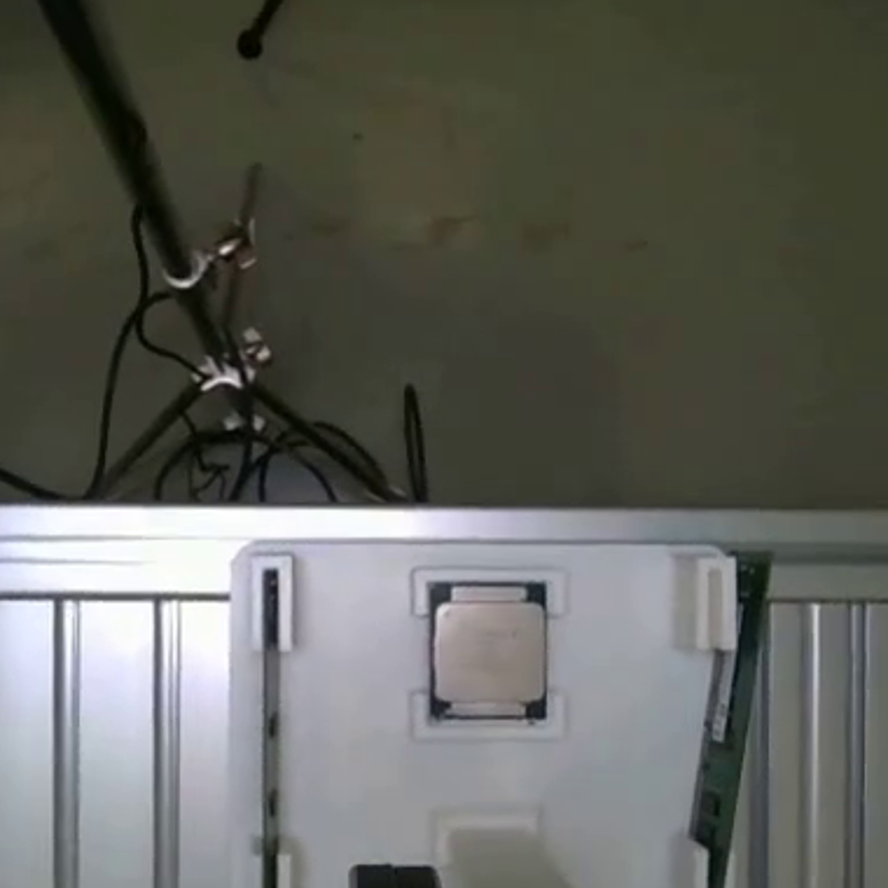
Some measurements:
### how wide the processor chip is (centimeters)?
~4.3 cm

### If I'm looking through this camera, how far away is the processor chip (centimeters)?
~34.6 cm

